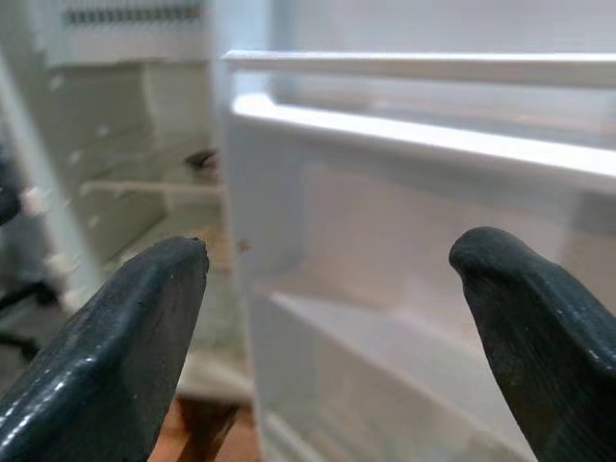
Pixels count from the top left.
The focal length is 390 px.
Question: Please determine how far apart the surface at (242, 257) and the surface at (300, 214) are. No need to be exact. Spell it out.
Answer: Eighty-five millimetres.

Question: Depth of the surface at (134, 32) from the viewer? No need to be exact. Spell it out.
Answer: Five hundred seventy-eight millimetres.

Question: Is the surface at (300, 214) farther from the camera than the surface at (148, 415), or is it the other way around?
Answer: The surface at (300, 214).

Question: The surface at (136, 402) to the surface at (565, 299), how far? No need to be exact. Spell it out.
Answer: Seventy-five millimetres.

Question: Could you estimate how far the surface at (246, 159) is from the camera? No need to be exact. Spell it out.
Answer: Four hundred four millimetres.

